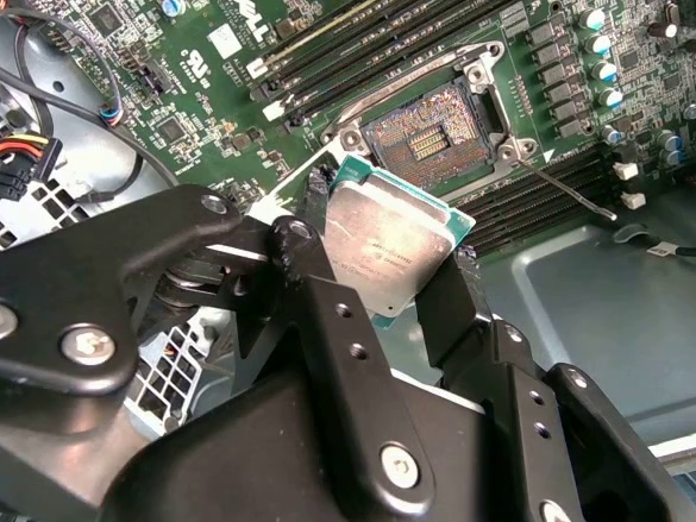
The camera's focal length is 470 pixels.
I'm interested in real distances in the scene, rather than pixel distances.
The Euclidean distance from pixel (61,372) to pixel (500,118) measures 9.4 inches.
In this image, the depth of pixel (607,297) is roughly 9.5 inches.
From the viewpoint of this photo, pixel (649,346) is 8.2 inches away.
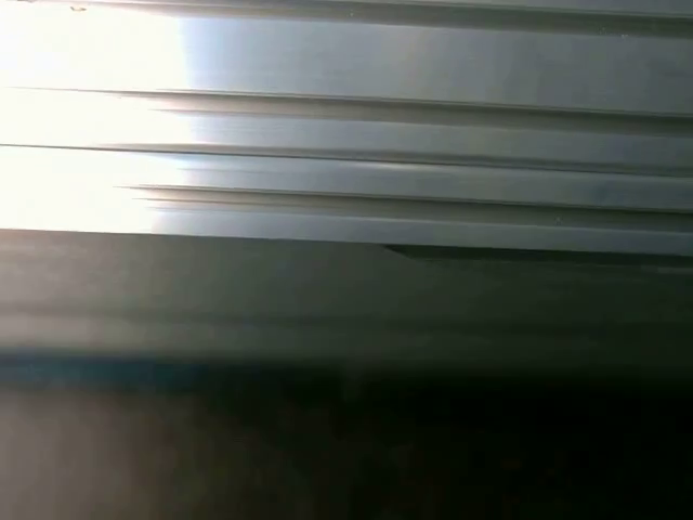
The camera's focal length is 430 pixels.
The Euclidean distance from pixel (56,133) to pixel (270,42) measures 4.4 inches.
In this image, the depth of pixel (485,82) is roughly 7.4 inches.
From the viewpoint of this photo, pixel (56,133) is 8.0 inches away.
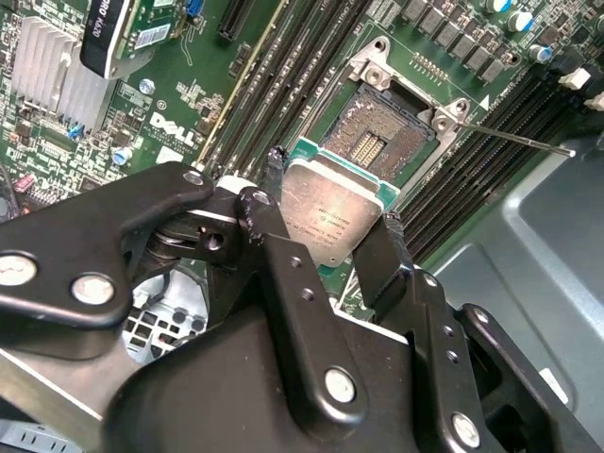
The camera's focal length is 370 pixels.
The Euclidean distance from pixel (220,123) to pixel (395,282) measures 5.4 inches.
In this image, the depth of pixel (220,123) is roughly 8.2 inches.
From the viewpoint of this photo, pixel (549,19) is 7.0 inches away.
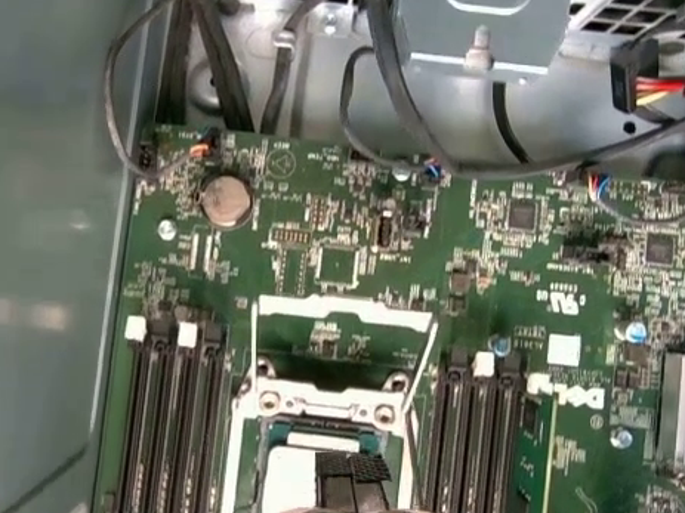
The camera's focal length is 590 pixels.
The Euclidean distance from pixel (176,51) to pixel (125,206) measures 3.0 inches.
In this image, the depth of pixel (141,448) is roughly 9.3 inches.
From the viewpoint of this photo, pixel (484,0) is 6.5 inches away.
